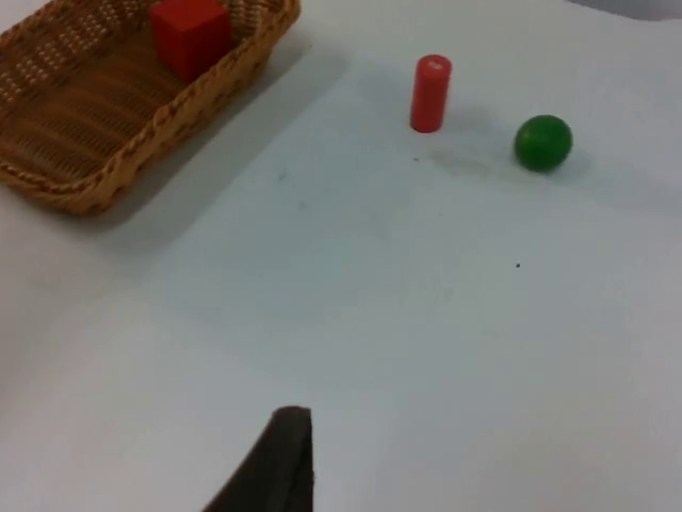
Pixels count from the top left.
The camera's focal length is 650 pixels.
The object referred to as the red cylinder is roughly 6.5 cm long.
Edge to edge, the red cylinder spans 2.8 cm.
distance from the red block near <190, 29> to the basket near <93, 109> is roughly 10.9 cm
